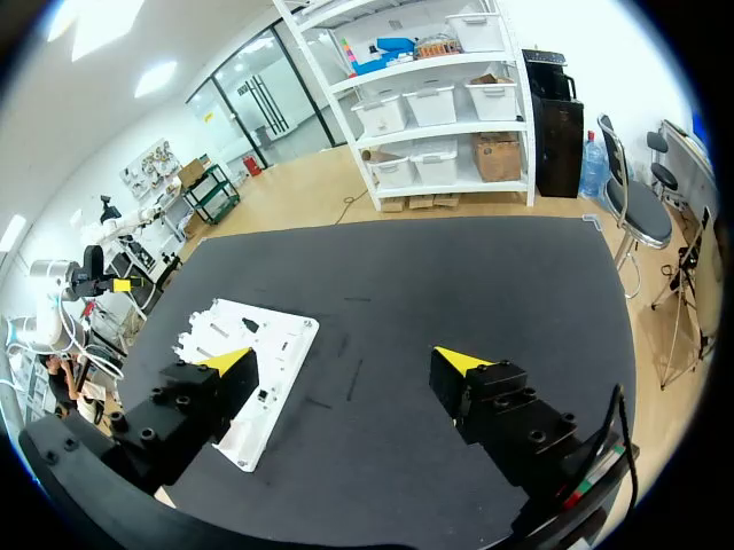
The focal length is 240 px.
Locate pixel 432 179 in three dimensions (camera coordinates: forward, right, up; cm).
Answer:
(140.9, 50.3, 56.1)

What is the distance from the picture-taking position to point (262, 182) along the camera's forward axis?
10.758 feet

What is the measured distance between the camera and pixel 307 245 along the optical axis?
19.93 inches

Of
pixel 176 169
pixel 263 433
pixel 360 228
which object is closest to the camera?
pixel 263 433

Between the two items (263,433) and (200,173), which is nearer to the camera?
(263,433)

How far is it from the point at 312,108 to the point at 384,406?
11.571 feet

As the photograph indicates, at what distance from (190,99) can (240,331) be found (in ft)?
15.53

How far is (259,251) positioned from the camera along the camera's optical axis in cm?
57.4

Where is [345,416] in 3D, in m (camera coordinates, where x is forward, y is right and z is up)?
(0.247, -0.009, -0.175)

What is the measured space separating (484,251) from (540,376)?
0.20 metres

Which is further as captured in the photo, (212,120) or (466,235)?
(212,120)

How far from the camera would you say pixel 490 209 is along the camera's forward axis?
51.55 inches

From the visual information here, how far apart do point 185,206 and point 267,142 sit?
171.7 centimetres

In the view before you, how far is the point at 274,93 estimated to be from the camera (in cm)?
267.9

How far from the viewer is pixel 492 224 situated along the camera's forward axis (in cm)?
35.4

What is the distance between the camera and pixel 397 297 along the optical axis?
33.7 centimetres

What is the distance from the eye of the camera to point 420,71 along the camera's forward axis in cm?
118.6

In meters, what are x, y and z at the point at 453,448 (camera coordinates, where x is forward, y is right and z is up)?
(0.179, 0.101, -0.183)

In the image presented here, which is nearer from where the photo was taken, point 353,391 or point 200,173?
point 353,391

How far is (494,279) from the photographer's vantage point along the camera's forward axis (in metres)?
0.29

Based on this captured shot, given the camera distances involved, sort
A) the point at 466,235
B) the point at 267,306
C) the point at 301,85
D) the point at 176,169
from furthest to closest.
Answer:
the point at 176,169 > the point at 301,85 > the point at 267,306 > the point at 466,235

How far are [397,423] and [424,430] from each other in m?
0.03

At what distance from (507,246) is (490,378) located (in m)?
0.32
